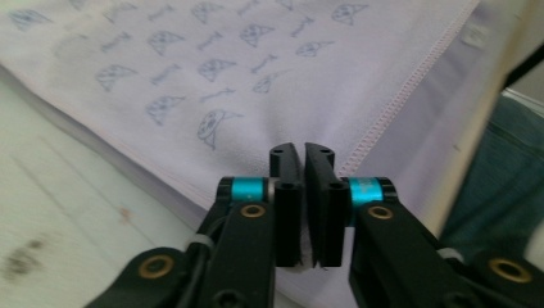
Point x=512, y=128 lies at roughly 0.30 m from the camera.
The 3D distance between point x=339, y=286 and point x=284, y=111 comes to 0.11 m.
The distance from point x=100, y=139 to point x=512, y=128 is 0.40 m.
